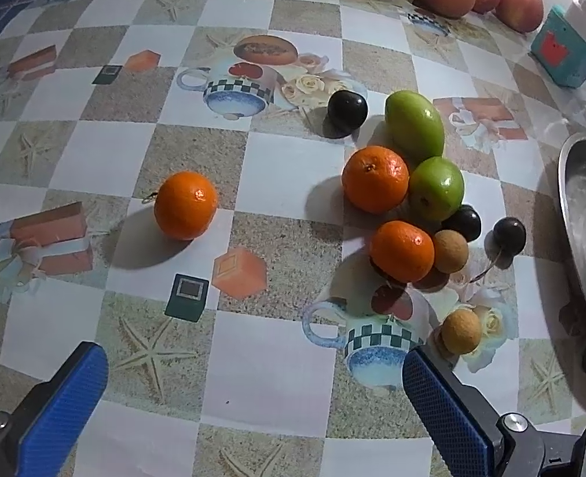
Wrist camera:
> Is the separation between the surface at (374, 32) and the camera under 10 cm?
no
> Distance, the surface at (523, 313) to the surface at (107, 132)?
about 32.8 cm
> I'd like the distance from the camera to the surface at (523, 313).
about 21.3 cm
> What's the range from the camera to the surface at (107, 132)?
about 22.6 cm
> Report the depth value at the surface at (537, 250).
about 23.5 cm
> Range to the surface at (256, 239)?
about 20.9 cm
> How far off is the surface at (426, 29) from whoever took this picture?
about 32.1 cm
